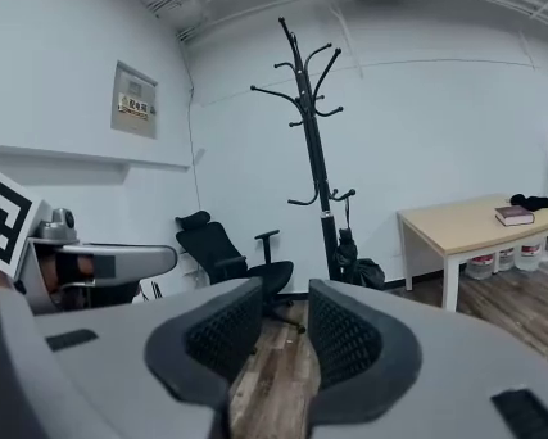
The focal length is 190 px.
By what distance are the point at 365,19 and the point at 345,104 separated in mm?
1039

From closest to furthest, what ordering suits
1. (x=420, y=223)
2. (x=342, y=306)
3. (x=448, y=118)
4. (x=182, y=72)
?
(x=342, y=306) < (x=420, y=223) < (x=448, y=118) < (x=182, y=72)

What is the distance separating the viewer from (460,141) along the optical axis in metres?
1.246

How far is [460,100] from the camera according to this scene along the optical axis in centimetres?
115.8

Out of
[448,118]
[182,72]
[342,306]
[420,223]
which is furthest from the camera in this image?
[182,72]

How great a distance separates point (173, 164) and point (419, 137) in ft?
7.325

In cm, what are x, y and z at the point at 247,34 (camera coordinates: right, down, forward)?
(-32.9, -194.1, 149.3)

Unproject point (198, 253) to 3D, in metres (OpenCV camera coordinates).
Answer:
(-0.595, 0.276, 1.502)

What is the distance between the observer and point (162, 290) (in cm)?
142.2

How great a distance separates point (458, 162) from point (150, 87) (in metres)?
2.874

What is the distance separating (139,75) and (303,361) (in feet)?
8.021

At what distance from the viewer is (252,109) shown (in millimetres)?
1642

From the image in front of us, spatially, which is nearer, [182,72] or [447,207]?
[447,207]

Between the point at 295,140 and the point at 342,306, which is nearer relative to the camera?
the point at 342,306

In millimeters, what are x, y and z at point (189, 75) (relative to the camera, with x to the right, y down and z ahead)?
(-987, -1571, 1718)

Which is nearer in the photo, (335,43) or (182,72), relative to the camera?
(335,43)

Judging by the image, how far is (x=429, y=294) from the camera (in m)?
1.381

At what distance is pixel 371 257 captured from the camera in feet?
5.331

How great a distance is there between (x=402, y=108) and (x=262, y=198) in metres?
1.530

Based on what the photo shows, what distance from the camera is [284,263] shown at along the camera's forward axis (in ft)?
5.308

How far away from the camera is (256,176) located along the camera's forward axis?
1.732 metres

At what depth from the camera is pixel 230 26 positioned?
4.899ft

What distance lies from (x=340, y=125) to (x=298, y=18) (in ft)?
4.246
